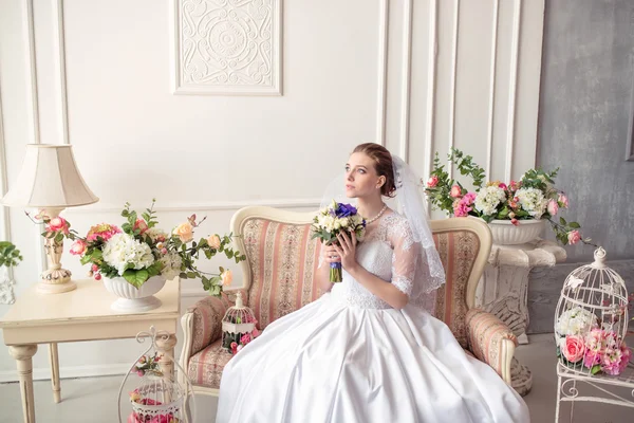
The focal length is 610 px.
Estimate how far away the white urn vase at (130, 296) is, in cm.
289.5
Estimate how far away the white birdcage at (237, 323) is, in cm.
299.0
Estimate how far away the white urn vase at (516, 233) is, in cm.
369.9
